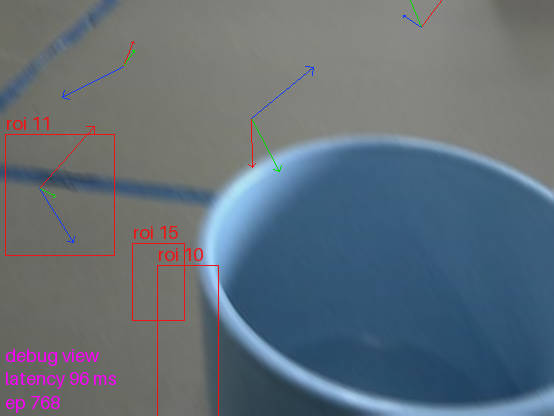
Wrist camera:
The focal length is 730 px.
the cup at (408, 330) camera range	19.0 centimeters
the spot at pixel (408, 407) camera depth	10.4 centimeters
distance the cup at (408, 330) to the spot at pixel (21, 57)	32.7 centimeters
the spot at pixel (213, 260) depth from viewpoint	13.2 centimeters
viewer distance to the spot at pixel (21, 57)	43.2 centimeters
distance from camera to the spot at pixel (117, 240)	29.8 centimeters
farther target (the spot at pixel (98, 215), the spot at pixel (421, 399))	the spot at pixel (98, 215)
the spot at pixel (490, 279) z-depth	16.9 centimeters
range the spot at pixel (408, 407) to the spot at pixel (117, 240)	21.2 centimeters
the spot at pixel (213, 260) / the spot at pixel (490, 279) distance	7.2 centimeters
